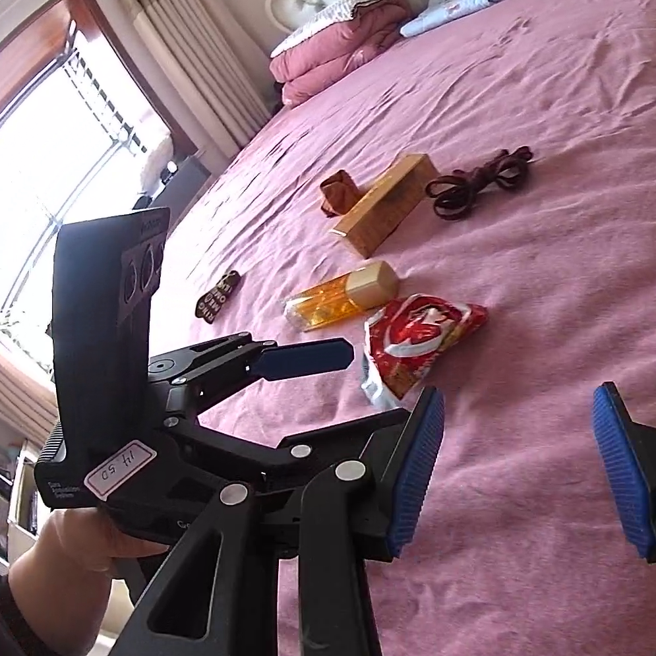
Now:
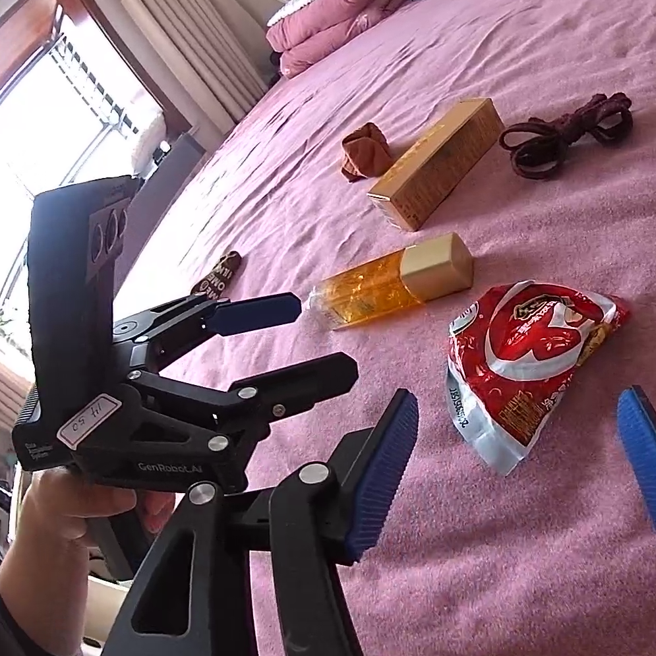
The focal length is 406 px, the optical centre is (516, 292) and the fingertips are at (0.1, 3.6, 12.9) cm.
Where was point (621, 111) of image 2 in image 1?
[517, 165]
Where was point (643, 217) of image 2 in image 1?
[515, 248]
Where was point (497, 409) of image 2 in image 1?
[385, 374]
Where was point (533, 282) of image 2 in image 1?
[421, 295]
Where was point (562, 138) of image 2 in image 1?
[471, 187]
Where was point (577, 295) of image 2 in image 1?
[447, 304]
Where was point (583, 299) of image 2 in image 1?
[451, 306]
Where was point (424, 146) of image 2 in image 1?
[374, 193]
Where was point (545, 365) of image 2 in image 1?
[416, 348]
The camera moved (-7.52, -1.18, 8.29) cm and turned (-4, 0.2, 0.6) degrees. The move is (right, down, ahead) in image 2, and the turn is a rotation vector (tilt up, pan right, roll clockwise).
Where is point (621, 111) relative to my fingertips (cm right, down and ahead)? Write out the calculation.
Same point in image 1: (517, 165)
Lens distortion: too large to triangulate
Estimated depth: about 25.4 cm
Right of the camera: about 7.2 cm
Down from the camera: about -12.5 cm
From the fingertips = (right, down, depth) - fingertips = (7.2, -12.5, 25.4) - (0.1, 3.6, 12.9) = (7.1, -16.1, 12.5) cm
Between the fingers? no
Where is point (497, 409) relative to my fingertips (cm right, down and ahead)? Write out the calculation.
Same point in image 1: (385, 374)
Lens distortion: too large to triangulate
Estimated depth: about 16.1 cm
Right of the camera: about -0.8 cm
Down from the camera: about 4.8 cm
From the fingertips = (right, down, depth) - fingertips = (-0.8, 4.8, 16.1) - (0.1, 3.6, 12.9) = (-0.9, 1.2, 3.2) cm
Between the fingers? no
